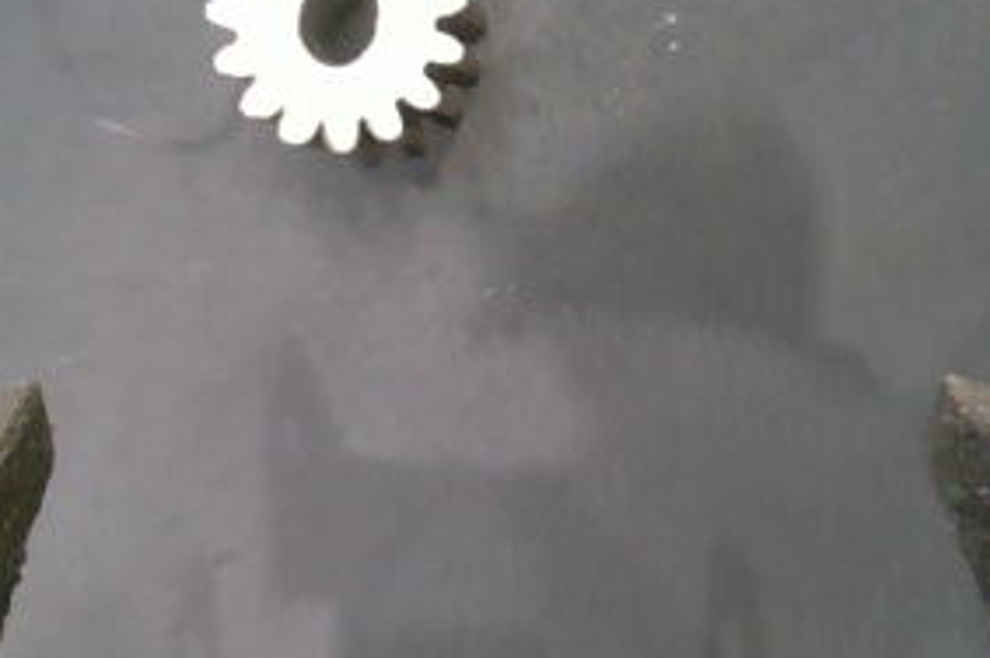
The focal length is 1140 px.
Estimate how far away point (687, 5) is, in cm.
19.2
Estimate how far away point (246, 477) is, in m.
0.231
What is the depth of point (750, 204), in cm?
19.8
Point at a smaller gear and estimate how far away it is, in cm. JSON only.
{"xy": [355, 15], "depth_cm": 19.0}
